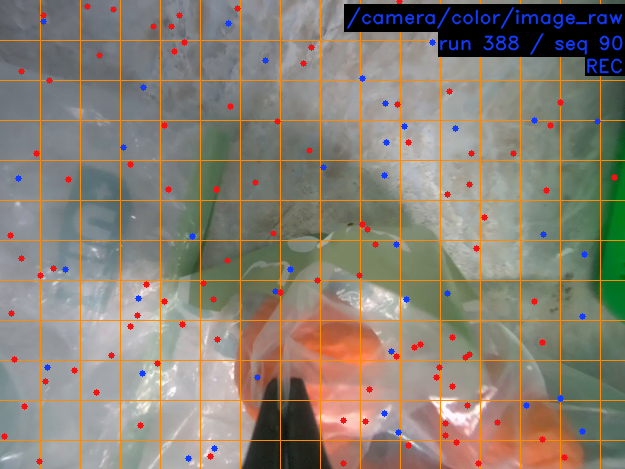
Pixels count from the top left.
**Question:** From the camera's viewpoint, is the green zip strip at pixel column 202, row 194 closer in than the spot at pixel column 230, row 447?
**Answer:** Yes

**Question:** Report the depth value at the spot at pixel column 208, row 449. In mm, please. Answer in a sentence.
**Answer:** From the viewpoint of this photo, the spot at pixel column 208, row 449 is 160 millimetres away.

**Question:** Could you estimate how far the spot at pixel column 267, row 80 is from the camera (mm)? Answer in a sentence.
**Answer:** By my estimate, the spot at pixel column 267, row 80 is 125 millimetres from the camera.

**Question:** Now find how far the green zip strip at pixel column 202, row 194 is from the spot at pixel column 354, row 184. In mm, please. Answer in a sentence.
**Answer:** Taking depth into account, the spot at pixel column 354, row 184 and the green zip strip at pixel column 202, row 194 are 80 millimetres apart.

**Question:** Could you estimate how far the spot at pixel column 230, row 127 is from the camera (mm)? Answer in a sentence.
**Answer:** The picture puts the spot at pixel column 230, row 127 at a depth of 125 millimetres.

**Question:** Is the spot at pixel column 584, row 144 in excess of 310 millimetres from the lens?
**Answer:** No

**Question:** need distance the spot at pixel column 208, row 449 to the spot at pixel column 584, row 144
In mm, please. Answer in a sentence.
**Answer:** The distance separating the spot at pixel column 208, row 449 and the spot at pixel column 584, row 144 is roughly 285 millimetres.

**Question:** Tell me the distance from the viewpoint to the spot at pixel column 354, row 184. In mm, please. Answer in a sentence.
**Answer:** The estimated depth of the spot at pixel column 354, row 184 from the camera is 145 millimetres.

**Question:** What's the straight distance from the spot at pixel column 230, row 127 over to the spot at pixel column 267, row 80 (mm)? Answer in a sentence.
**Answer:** Between the spot at pixel column 230, row 127 and the spot at pixel column 267, row 80, the distance is 27 millimetres.

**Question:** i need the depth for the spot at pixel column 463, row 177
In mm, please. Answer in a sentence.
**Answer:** The spot at pixel column 463, row 177 appears at a camera distance of 159 millimetres.

